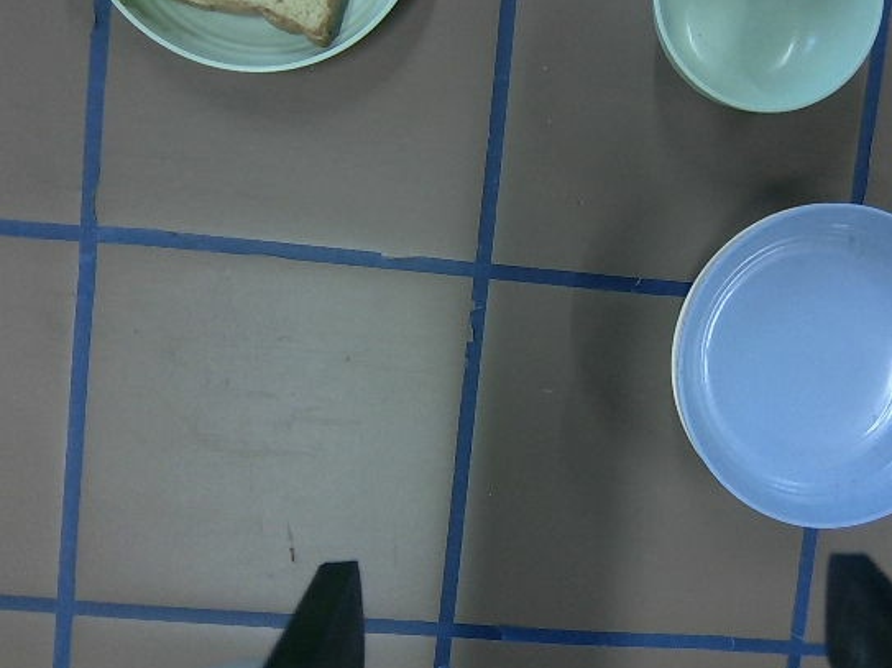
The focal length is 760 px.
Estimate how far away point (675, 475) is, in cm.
51.4
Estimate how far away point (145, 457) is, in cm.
48.5
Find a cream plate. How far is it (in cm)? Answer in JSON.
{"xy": [235, 43], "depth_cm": 45.8}
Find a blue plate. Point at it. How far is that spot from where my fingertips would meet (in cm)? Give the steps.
Where the fingertips would meet: at (589, 574), depth ≈ 16.0 cm
Blue plate: at (830, 343), depth ≈ 50.6 cm
Forward = object depth - fingertip depth = 50.6 - 16.0 = 34.6 cm
Right of the fingertips ≈ 18.7 cm
Down from the fingertips ≈ -2.9 cm
Distance = sqrt(forward^2 + right^2 + down^2) = sqrt(34.6^2 + 18.7^2 + (-2.9)^2) = 39.4 cm
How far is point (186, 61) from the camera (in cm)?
46.8
